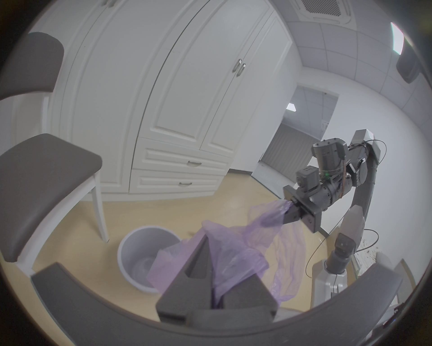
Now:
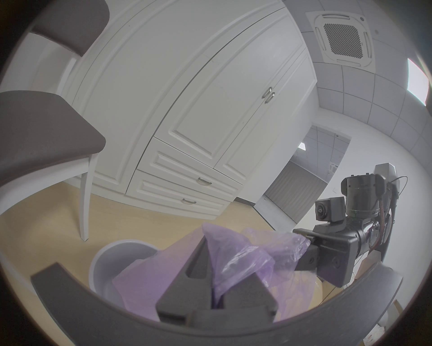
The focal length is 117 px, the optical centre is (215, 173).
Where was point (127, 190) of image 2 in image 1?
[129, 189]
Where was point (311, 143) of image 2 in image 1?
[300, 103]
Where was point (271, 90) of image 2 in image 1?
[240, 61]
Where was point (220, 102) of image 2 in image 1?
[190, 88]
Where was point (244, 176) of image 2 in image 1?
[231, 150]
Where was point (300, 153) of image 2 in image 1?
[290, 115]
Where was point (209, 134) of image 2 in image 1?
[187, 120]
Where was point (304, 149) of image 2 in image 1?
[293, 109]
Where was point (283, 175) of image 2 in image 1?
[277, 139]
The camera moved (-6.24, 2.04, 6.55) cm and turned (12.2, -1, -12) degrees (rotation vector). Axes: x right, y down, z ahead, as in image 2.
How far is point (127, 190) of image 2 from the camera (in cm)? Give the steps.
In image 1: (129, 189)
Lens distortion: too large to triangulate
Depth by eye ≈ 53.9 cm
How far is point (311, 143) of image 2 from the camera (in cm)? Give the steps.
In image 1: (300, 103)
Lens distortion: too large to triangulate
Depth by eye ≈ 345.2 cm
